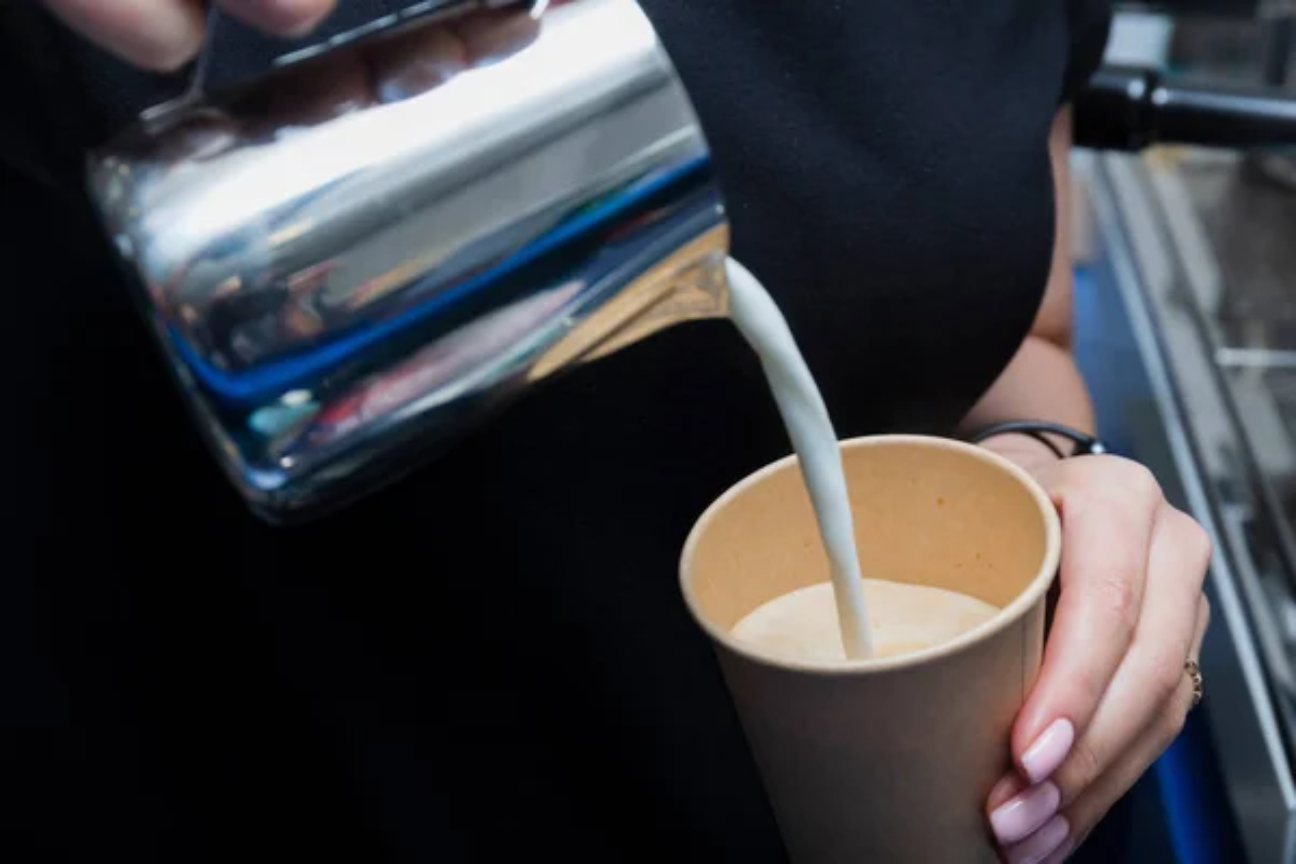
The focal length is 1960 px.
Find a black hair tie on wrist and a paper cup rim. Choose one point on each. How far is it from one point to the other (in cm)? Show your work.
Black hair tie on wrist: at (1044, 433), depth ≈ 61.0 cm
Paper cup rim: at (919, 655), depth ≈ 42.4 cm
Offset across the image ≈ 8.1 cm
Depth offset = 61.0 - 42.4 = 18.6 cm
Straight-line distance = √(offset across the image² + depth offset²) = √(8.1² + 18.6²) = 20.3 cm
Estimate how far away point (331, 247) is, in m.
0.380
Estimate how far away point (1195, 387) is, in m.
0.787
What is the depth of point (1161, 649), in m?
0.485
